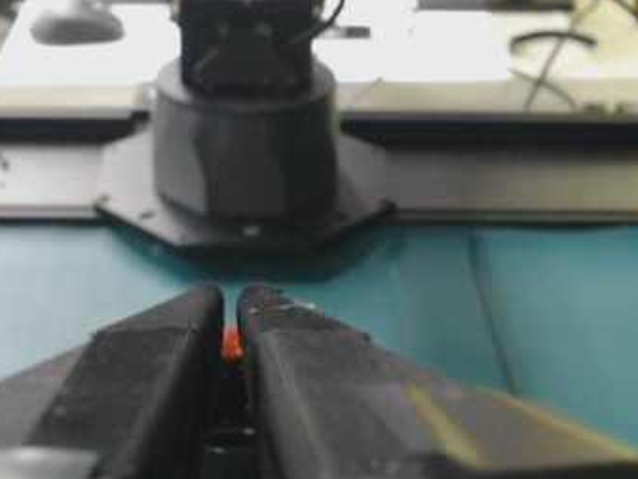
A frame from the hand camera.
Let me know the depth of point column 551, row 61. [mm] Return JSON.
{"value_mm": 1226}
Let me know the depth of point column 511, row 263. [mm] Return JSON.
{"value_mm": 787}
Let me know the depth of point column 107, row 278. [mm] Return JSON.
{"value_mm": 748}
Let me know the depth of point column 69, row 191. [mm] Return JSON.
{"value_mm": 865}
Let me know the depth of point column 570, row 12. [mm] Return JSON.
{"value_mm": 1365}
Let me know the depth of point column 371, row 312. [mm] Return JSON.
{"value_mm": 722}
